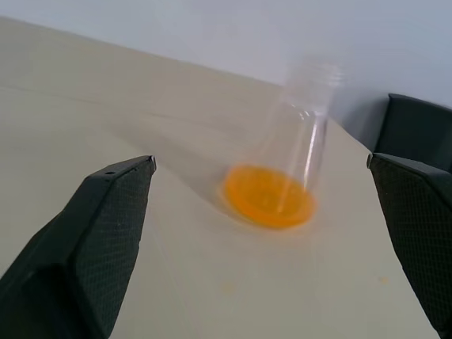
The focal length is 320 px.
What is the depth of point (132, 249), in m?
0.082
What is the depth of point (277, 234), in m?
0.299
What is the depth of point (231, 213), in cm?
31.0
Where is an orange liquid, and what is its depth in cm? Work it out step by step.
Pixel: (270, 198)
Edges: (224, 182), (312, 212)
Span in the image = √((312 - 224)² + (212 - 182)²) = 93 px
Actual span ≈ 9.8 cm
Distance = focal length × actual span / span in the image = 320 × 9.8 / 93 = 33.7 cm
